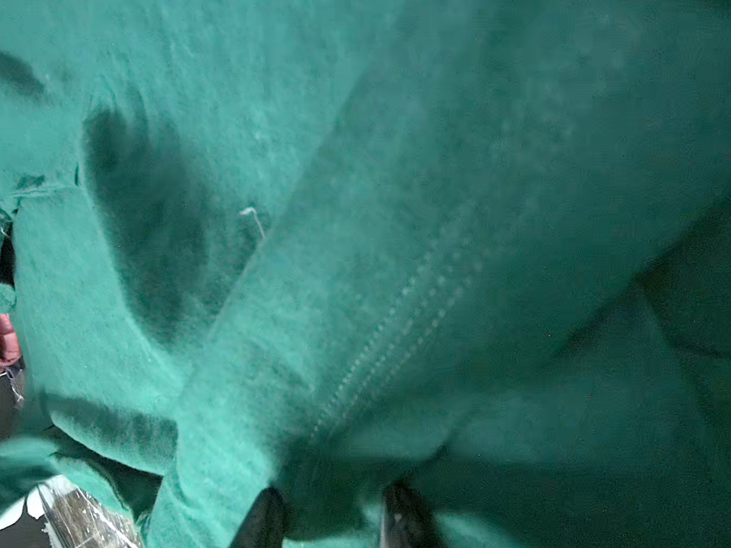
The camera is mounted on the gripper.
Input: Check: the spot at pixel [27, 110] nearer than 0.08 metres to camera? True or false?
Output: false
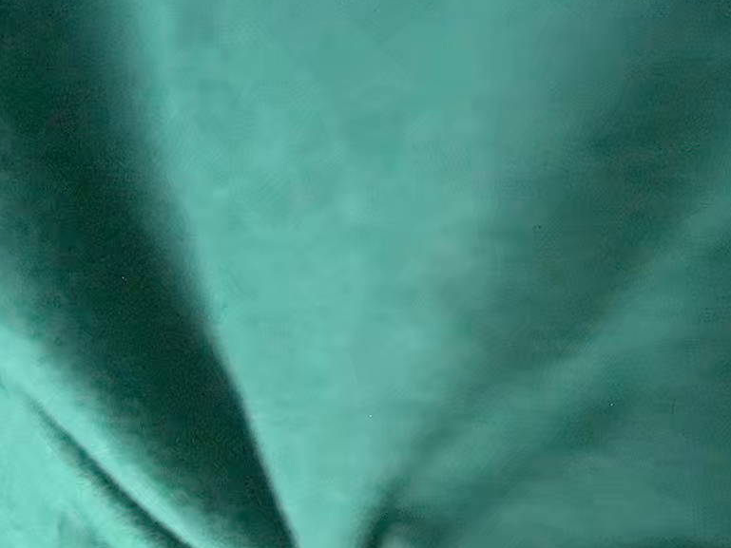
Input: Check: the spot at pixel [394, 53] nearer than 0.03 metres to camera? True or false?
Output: false
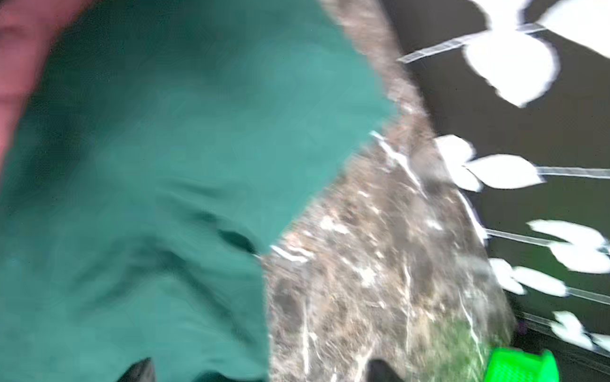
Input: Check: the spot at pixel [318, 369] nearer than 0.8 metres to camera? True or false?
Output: true
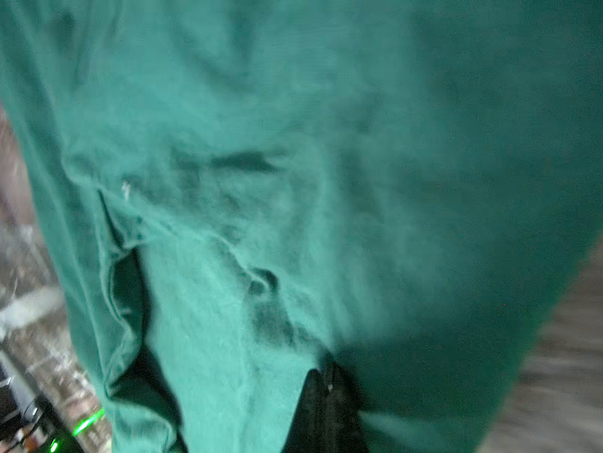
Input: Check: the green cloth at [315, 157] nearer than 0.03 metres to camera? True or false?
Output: false
